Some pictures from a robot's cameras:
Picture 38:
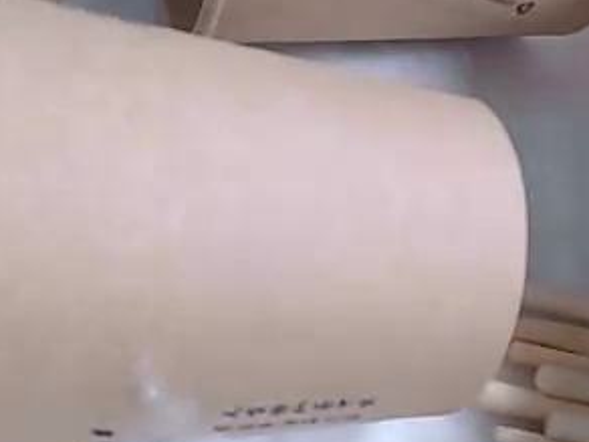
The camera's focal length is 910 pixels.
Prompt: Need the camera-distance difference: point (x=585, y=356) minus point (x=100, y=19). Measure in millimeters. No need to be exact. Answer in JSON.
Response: {"result_mm": 51}

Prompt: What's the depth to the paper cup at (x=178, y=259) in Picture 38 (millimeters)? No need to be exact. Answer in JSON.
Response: {"result_mm": 109}

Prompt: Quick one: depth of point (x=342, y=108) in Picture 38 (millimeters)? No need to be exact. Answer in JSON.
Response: {"result_mm": 126}

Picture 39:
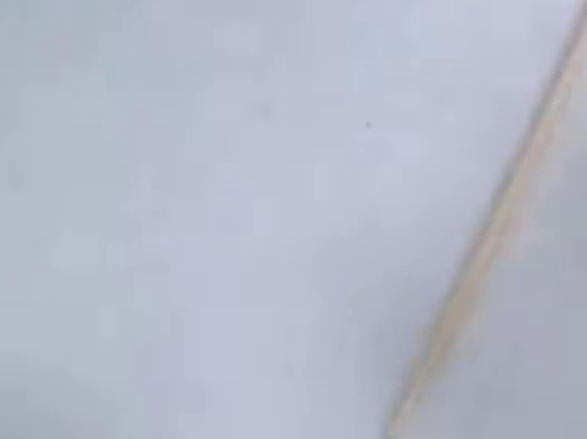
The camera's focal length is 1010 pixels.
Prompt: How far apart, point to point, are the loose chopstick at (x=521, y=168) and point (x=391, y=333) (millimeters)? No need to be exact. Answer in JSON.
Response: {"result_mm": 63}

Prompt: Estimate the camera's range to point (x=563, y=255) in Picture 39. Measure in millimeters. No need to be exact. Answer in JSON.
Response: {"result_mm": 286}

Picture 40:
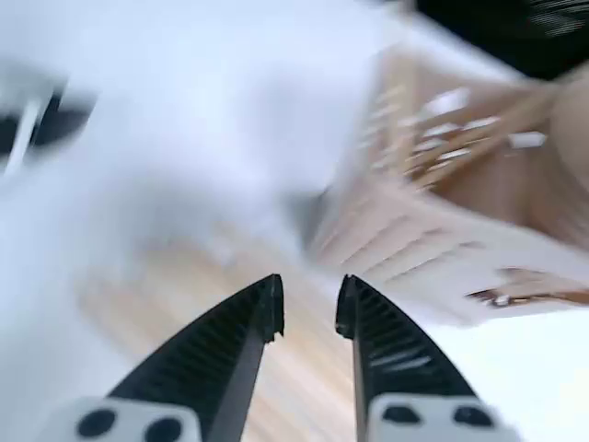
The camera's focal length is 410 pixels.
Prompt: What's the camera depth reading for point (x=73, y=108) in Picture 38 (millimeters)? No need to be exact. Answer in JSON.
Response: {"result_mm": 108}

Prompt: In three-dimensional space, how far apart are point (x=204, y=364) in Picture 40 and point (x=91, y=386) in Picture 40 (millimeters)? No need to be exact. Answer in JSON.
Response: {"result_mm": 206}

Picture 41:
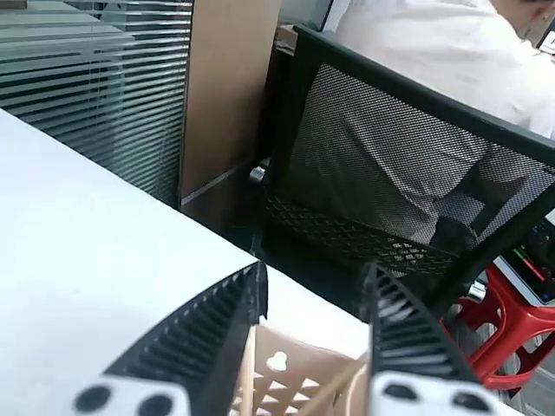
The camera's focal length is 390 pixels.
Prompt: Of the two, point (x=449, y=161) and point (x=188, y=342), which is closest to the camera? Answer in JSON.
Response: {"result": "point (x=188, y=342)"}

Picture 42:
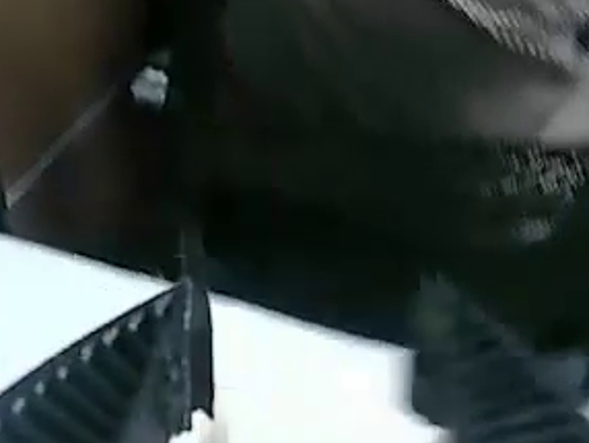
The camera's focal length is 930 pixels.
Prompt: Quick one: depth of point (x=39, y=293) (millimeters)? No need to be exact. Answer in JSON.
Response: {"result_mm": 466}

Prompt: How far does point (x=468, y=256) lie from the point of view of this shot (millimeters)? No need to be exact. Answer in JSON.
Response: {"result_mm": 775}

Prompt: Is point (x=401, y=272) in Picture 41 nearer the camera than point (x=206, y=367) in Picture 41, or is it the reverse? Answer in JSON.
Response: {"result": "point (x=206, y=367) in Picture 41"}

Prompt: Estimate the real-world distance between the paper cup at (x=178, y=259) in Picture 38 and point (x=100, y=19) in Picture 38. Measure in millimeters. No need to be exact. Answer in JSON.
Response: {"result_mm": 36}

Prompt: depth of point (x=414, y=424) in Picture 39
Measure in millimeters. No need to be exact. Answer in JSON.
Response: {"result_mm": 280}

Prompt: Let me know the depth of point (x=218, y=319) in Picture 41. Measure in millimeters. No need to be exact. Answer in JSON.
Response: {"result_mm": 102}

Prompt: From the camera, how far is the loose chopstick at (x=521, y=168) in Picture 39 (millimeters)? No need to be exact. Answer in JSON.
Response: {"result_mm": 298}

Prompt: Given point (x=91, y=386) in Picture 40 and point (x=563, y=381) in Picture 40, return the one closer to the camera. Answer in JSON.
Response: {"result": "point (x=91, y=386) in Picture 40"}

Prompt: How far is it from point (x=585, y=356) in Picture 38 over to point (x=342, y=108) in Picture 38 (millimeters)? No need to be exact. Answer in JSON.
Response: {"result_mm": 79}

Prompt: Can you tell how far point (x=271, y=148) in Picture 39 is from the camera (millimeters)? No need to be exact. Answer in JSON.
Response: {"result_mm": 320}

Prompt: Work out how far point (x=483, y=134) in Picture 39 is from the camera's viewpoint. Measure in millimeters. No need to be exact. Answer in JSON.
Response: {"result_mm": 305}

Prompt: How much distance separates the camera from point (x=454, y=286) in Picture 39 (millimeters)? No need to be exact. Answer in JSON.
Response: {"result_mm": 291}

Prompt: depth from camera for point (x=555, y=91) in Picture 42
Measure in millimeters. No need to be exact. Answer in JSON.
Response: {"result_mm": 678}

